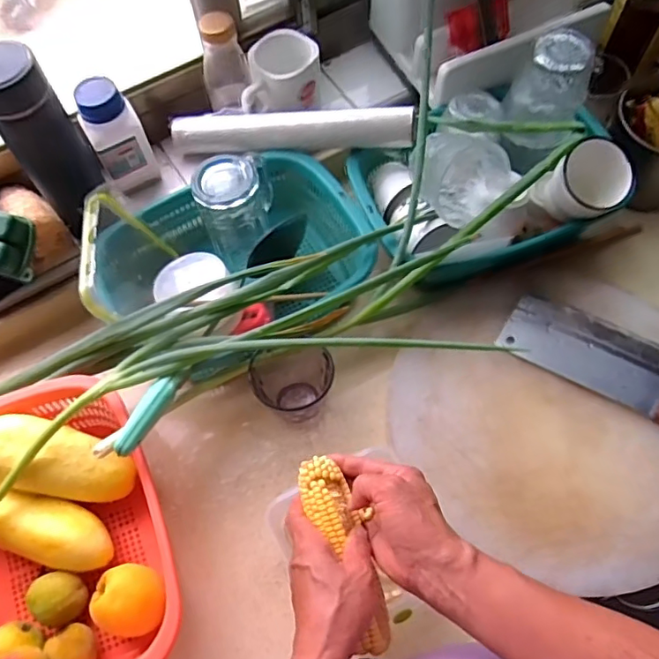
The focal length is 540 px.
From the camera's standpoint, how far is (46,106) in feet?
1.881

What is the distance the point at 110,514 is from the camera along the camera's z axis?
0.566 meters

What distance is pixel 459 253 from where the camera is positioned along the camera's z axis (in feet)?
2.190

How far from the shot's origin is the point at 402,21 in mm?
761

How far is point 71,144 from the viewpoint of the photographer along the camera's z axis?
0.608m

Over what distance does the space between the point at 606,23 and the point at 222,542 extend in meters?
0.840

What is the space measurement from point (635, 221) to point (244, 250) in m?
0.523

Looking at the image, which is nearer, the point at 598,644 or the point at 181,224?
the point at 598,644

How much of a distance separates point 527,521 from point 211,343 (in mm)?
368

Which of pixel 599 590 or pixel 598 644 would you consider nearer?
pixel 598 644

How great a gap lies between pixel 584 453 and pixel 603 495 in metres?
0.047

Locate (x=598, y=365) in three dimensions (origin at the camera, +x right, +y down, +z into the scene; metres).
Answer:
(0.304, 0.045, 0.613)

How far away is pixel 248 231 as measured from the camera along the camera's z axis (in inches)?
26.13

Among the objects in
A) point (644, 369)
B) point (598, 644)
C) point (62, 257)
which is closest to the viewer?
point (598, 644)

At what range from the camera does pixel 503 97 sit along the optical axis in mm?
694

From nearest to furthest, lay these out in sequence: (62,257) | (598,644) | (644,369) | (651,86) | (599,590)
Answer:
(598,644), (599,590), (644,369), (62,257), (651,86)

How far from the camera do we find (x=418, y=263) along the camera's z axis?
59.7 cm

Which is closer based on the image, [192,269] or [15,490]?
[15,490]

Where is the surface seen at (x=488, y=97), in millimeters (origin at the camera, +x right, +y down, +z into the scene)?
(190, -271, 697)

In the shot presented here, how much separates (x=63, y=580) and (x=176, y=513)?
0.125m

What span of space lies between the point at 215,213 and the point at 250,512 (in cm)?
33.7

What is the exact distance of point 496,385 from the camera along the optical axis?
0.608m

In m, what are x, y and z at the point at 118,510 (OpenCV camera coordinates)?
(-0.233, 0.202, 0.569)
